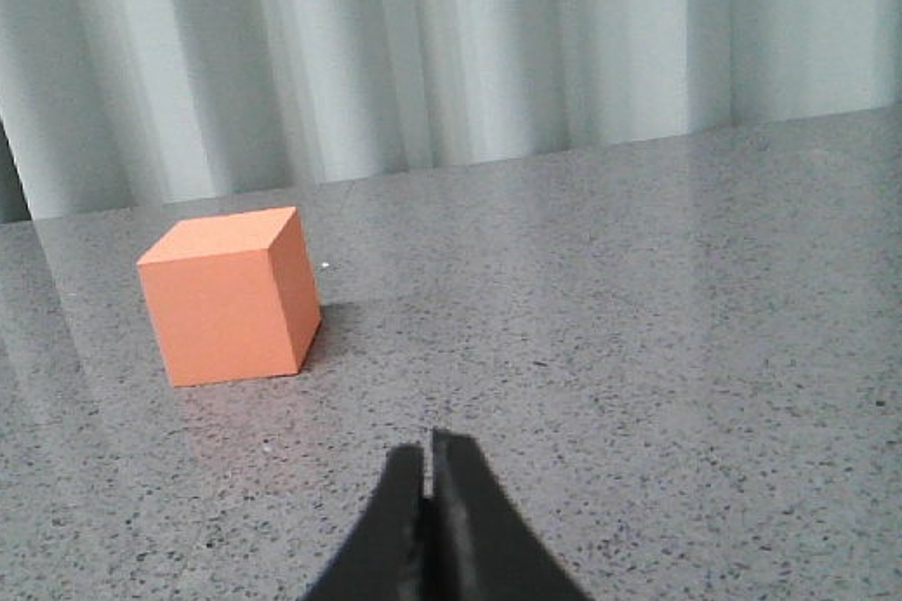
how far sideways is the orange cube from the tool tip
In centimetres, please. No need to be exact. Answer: 9 cm to the left
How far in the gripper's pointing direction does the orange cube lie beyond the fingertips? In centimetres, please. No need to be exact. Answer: About 25 cm
